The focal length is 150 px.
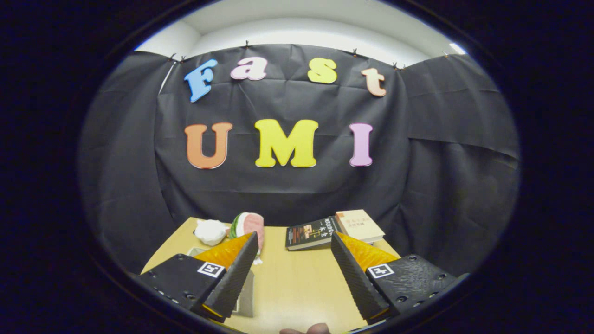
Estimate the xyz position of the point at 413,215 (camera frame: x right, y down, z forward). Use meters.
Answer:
(0.824, 0.388, 0.818)

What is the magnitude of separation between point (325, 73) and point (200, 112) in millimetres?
847

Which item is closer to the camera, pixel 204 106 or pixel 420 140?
pixel 204 106

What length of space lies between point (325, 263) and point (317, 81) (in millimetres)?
1111

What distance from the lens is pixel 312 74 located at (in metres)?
0.755

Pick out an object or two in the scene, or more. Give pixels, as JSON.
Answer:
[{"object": "grey storage box", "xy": [246, 292]}, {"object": "wooden table", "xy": [287, 283]}]

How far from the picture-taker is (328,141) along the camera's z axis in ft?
2.827

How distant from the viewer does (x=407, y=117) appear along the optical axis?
2.860 feet

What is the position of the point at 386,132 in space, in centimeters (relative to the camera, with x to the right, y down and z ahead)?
(60.2, -30.0, 90.2)

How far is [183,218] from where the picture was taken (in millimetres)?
784

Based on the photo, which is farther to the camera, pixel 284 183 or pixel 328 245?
pixel 284 183

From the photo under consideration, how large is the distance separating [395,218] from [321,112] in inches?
43.11

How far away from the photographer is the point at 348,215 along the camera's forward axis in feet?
2.355

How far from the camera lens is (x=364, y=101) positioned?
0.841 metres

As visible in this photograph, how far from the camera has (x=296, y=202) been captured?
88.8 cm

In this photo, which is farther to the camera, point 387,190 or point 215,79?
point 387,190

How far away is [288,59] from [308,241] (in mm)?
1202

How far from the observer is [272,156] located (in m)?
0.844
